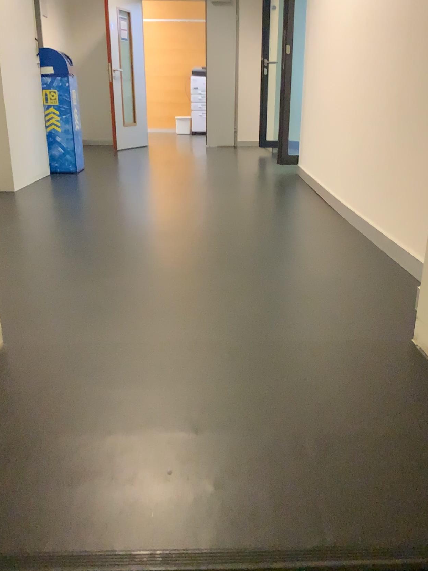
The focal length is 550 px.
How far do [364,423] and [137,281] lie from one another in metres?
1.22

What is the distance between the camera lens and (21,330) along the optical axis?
1730 mm

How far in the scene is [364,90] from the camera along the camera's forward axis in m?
2.99

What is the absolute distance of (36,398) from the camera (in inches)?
53.0

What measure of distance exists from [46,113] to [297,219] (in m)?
2.72

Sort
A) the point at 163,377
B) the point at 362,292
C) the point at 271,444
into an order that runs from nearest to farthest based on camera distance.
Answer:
the point at 271,444
the point at 163,377
the point at 362,292

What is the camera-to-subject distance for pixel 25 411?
50.8 inches

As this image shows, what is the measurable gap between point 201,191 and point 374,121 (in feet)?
5.57

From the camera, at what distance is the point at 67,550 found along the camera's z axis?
2.91ft

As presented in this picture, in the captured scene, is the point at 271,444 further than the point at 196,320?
No

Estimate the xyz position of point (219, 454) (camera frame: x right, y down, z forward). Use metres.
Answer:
(0.01, 0.35, 1.13)

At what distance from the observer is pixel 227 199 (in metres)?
3.94

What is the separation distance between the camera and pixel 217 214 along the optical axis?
3439mm

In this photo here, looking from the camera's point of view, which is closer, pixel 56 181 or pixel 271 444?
pixel 271 444

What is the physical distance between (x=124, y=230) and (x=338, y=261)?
3.97ft

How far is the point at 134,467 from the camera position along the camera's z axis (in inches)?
42.8

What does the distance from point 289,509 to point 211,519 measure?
14 cm

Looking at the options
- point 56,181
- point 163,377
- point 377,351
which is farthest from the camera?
point 56,181

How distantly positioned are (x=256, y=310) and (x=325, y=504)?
38.6 inches

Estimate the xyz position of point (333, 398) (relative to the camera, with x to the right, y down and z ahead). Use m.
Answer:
(0.29, 0.28, 1.34)

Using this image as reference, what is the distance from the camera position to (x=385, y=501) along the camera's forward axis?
38.9 inches

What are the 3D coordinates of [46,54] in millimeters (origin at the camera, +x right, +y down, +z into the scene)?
(-1458, -2015, 4861)

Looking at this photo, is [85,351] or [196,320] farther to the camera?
[196,320]
